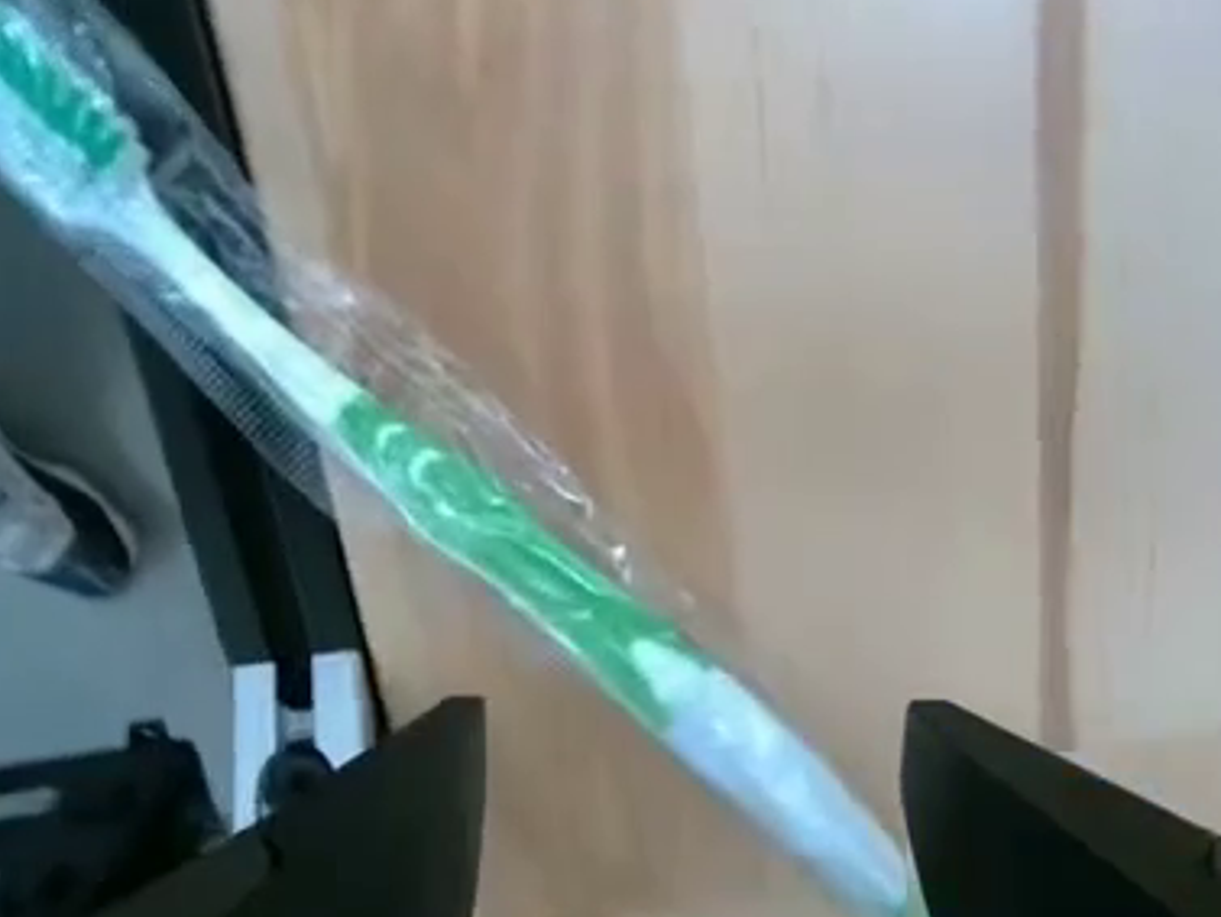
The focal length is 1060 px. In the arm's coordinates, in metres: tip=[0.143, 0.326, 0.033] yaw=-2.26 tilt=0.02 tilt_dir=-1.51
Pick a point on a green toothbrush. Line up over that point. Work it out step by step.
Green toothbrush: pixel (435, 490)
Going straight down, the gripper lands at: (669, 594)
Offset right in the picture ≈ -0.030 m
Offset up in the picture ≈ 0.018 m
Picture right, in the arm's axes = (cos(yaw), sin(yaw)) = (cos(-2.26), sin(-2.26)) = (-0.636, -0.772)
Picture up, in the arm's axes = (-sin(yaw), cos(yaw)) = (0.772, -0.636)
Move = offset right * picture right + offset up * picture up = -0.030 * (-0.636, -0.772) + 0.018 * (0.772, -0.636) = (0.033, 0.012) m
New position = tip + move = (0.143, 0.326) + (0.033, 0.012) = (0.176, 0.338) m
Length of the move = sqrt(0.033^2 + 0.012^2) = 0.035 m
Already lined up (within 0.02 m)? 0.035 >= 0.02, so no
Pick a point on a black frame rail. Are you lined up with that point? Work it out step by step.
Black frame rail: pixel (260, 591)
Going straight down, the gripper lands at: (669, 594)
Offset right in the picture ≈ -0.056 m
Offset up in the picture ≈ 0.000 m
Picture right, in the arm's axes = (cos(yaw), sin(yaw)) = (cos(-2.26), sin(-2.26)) = (-0.636, -0.772)
Picture up, in the arm's axes = (-sin(yaw), cos(yaw)) = (0.772, -0.636)
Move = offset right * picture right + offset up * picture up = -0.056 * (-0.636, -0.772) + 0.000 * (0.772, -0.636) = (0.036, 0.043) m
New position = tip + move = (0.143, 0.326) + (0.036, 0.043) = (0.179, 0.369) m
Length of the move = sqrt(0.036^2 + 0.043^2) = 0.056 m
Lined up (within 0.02 m)? 0.056 >= 0.02, so no
